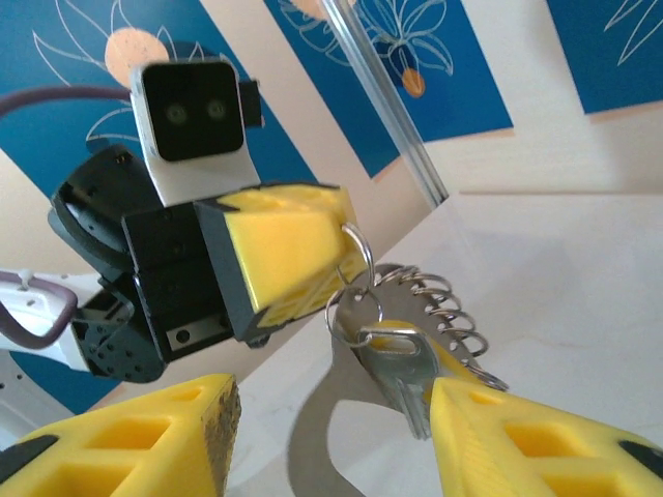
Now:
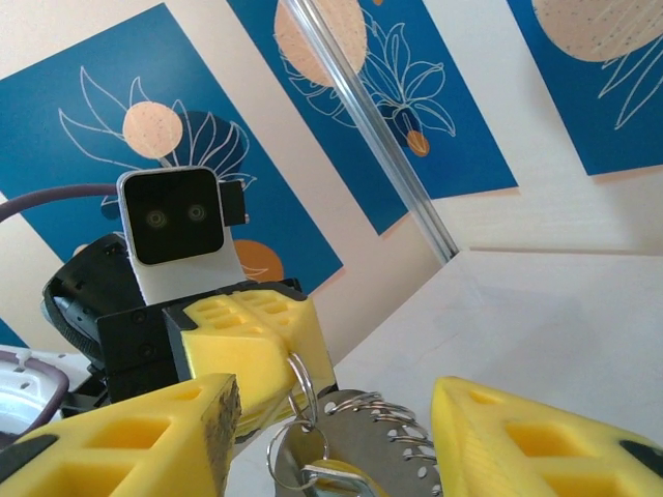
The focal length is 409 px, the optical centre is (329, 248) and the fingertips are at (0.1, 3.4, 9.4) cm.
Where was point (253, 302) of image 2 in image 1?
[285, 193]
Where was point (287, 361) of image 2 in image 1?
[341, 231]
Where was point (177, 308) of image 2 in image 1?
[207, 201]
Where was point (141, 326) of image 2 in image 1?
[168, 224]
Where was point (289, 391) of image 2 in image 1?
[337, 266]
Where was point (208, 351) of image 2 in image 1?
[255, 231]
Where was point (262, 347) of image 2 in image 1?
[312, 221]
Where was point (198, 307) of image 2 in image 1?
[230, 198]
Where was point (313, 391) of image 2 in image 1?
[369, 258]
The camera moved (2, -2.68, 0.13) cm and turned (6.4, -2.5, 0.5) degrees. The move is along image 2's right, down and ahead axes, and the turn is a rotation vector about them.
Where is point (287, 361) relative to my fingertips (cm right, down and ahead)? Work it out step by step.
In image 1: (341, 231)
Lens distortion: small
With the camera's turn undone = (341, 231) rotated by (-6.4, 2.5, -0.5) degrees = (359, 277)
Disparity in y = 277 − 361 = -84 px
Pixels from centre = 277 − 248 = 29 px
Depth = (focal length × move down − pixels from centre × move ahead) ÷ disparity = (409 × (-2.68) − 29 × 0.13) ÷ (-84) = (-1096.12 − 3.77) ÷ (-84) = -1099.89 ÷ (-84) = 13.1 cm
Right of the camera = (x − centre x) × depth ÷ focal length = (287 − 329) × 13.1 ÷ 409 = -1.3 cm
Down from the camera = (y − centre y) × depth ÷ focal length = (361 − 248) × 13.1 ÷ 409 = 3.6 cm
Offset = (right, down, depth) − fingertips = (-1.3, 3.6, 13.1) − (0.1, 3.4, 9.4) = (-1.4, 0.2, 3.7) cm
If I closed now, would that point be between the fingertips? no
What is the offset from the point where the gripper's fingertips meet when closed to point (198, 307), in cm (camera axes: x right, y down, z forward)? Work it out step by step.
In image 1: (230, 198)
Lens distortion: small
With the camera's turn undone = (230, 198) rotated by (-6.4, 2.5, -0.5) degrees = (249, 245)
Disparity in y = 245 − 307 = -62 px
Pixels from centre = 245 − 248 = -3 px
Depth = (focal length × move down − pixels from centre × move ahead) ÷ disparity = (409 × (-2.68) − (-3) × 0.13) ÷ (-62) = (-1096.12 − (-0.39)) ÷ (-62) = -1095.73 ÷ (-62) = 17.7 cm
Right of the camera = (x − centre x) × depth ÷ focal length = (198 − 329) × 17.7 ÷ 409 = -5.7 cm
Down from the camera = (y − centre y) × depth ÷ focal length = (307 − 248) × 17.7 ÷ 409 = 2.6 cm
Offset = (right, down, depth) − fingertips = (-5.7, 2.6, 17.7) − (0.1, 3.4, 9.4) = (-5.8, -0.8, 8.3) cm
If I closed now, would that point be between the fingertips? no
